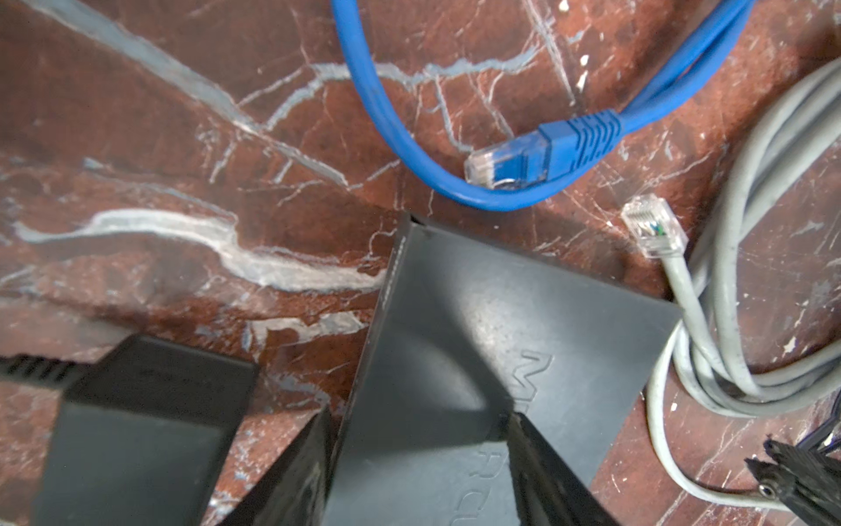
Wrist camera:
How far am I from the plug at (565, 147), measured at the fingertips? Tell me briefly.

About 9.2 centimetres straight-line.

